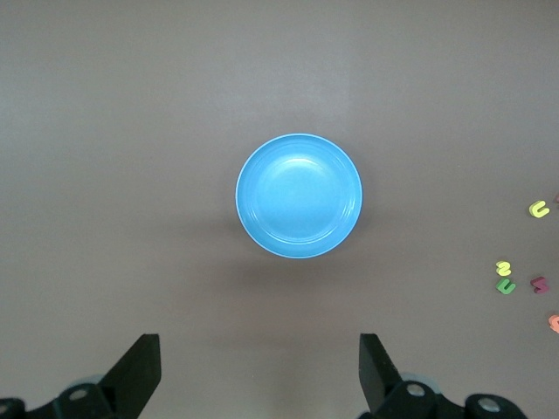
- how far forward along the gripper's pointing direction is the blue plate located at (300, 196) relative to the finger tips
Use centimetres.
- I'd say 38.7 centimetres.
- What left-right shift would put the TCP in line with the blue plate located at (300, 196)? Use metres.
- Close to 0.038 metres to the right.
